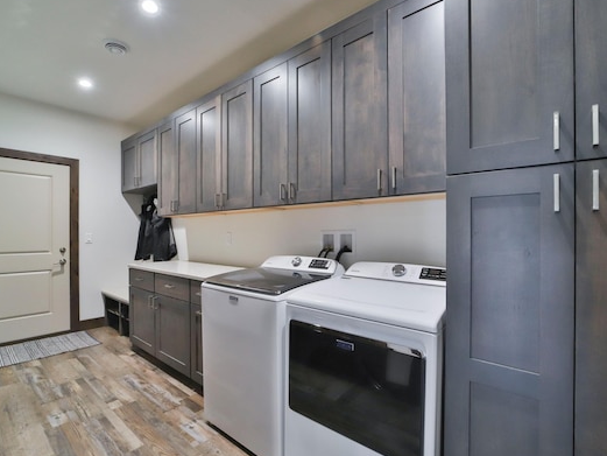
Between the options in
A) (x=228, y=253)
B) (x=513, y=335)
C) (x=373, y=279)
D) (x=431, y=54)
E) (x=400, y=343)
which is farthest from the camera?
(x=228, y=253)

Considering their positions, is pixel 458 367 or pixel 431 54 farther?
pixel 431 54

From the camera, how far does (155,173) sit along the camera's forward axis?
10.8ft

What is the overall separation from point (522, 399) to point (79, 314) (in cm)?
426

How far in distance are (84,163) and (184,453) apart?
344cm

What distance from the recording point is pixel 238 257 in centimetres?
293

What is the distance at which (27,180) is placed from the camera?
3.24 meters

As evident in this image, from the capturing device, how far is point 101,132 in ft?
12.5

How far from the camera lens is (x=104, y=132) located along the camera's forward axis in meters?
3.82

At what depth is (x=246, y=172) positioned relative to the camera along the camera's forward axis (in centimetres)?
229

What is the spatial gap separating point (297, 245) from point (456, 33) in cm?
166

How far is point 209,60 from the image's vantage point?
2.62 metres

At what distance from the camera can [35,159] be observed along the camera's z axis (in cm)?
328

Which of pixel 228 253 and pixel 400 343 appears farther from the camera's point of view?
pixel 228 253

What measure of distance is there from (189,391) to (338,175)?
199 cm

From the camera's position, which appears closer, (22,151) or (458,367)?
(458,367)

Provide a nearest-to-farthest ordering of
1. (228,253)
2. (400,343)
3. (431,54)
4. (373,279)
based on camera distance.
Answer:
1. (400,343)
2. (431,54)
3. (373,279)
4. (228,253)

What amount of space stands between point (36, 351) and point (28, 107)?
2.57m

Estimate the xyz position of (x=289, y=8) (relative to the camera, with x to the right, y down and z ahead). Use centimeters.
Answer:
(-9, -143, 203)

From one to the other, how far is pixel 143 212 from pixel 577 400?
4.32 m

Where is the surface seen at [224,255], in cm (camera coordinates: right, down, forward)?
(-80, 28, 309)

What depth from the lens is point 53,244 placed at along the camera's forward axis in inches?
134

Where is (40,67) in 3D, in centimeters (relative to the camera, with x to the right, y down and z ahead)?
(-229, -140, 262)
